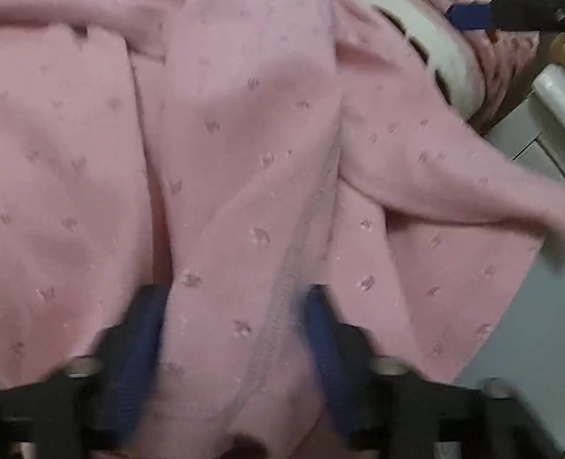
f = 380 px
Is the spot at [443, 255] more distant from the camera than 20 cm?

no

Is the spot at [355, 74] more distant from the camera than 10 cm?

yes

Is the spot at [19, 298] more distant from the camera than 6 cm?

yes

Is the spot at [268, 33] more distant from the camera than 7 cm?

yes

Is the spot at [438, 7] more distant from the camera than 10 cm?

yes

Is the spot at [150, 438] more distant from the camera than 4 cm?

yes

